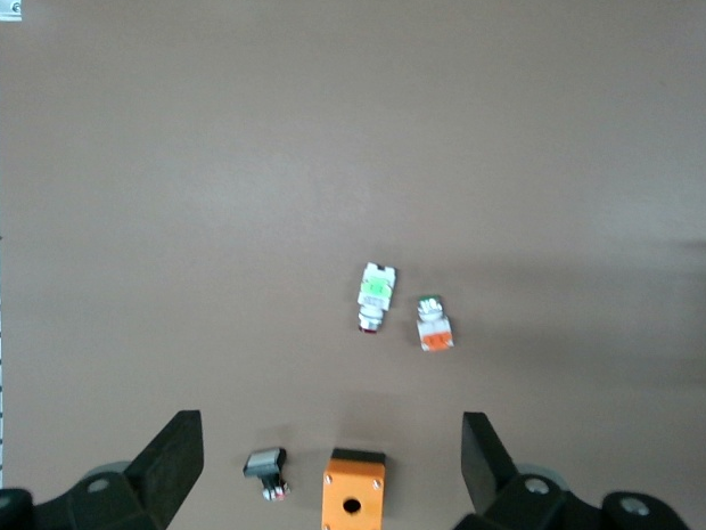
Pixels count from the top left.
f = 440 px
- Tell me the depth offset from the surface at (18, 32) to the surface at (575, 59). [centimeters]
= -8.1
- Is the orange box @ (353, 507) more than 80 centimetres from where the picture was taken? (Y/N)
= N
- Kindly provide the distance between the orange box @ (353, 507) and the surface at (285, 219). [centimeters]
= 36.3
